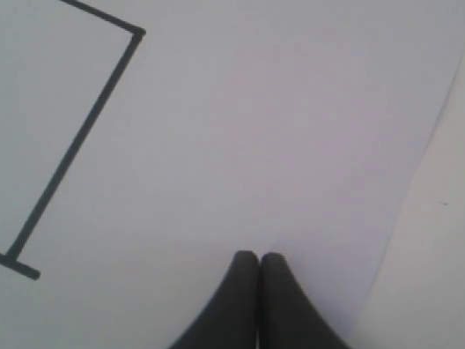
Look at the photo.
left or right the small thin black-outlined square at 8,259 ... Left
